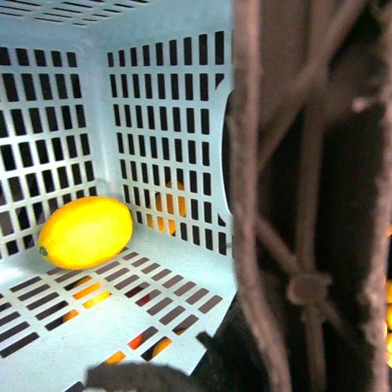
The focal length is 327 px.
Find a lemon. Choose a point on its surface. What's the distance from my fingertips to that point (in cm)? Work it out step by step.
Where the fingertips would meet: pixel (268, 269), depth ≈ 10.2 cm
Lemon: pixel (86, 233), depth ≈ 28.5 cm
Forward = object depth − fingertip depth = 28.5 − 10.2 = 18.3 cm
Right of the fingertips ≈ -14.3 cm
Down from the fingertips ≈ 0.8 cm
Distance = √(forward² + right² + down²) = √(18.3² + (-14.3)² + 0.8²) = 23.2 cm
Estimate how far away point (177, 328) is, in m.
0.247
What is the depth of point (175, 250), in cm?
31.9
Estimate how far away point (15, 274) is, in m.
0.284
